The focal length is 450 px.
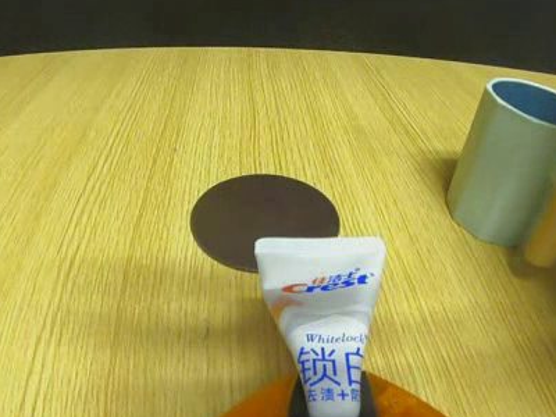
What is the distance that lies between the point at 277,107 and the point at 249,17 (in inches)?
8.65

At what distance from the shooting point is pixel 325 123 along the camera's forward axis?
1.390 ft

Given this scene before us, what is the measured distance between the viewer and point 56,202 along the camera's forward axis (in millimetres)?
308

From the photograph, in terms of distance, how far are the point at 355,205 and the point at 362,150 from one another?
82mm

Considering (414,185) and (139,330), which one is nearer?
(139,330)

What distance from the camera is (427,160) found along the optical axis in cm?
38.4

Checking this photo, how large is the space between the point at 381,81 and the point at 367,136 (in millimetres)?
165

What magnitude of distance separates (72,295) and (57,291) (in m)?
0.01

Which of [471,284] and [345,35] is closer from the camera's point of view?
[471,284]

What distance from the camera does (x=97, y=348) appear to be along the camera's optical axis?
0.22m

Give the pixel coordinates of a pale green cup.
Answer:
(514, 159)

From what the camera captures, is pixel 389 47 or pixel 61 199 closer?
pixel 61 199

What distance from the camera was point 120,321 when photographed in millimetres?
235

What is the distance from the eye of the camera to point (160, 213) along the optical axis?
308 mm

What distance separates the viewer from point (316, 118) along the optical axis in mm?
430

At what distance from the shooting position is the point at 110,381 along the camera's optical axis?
8.05 inches

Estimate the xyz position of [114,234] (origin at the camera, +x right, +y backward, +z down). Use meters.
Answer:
(-0.112, -0.289, 0.020)

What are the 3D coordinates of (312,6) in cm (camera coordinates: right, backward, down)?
(4.1, -55.3, -31.6)

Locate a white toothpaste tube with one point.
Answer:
(324, 306)

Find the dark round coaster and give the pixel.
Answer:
(264, 221)
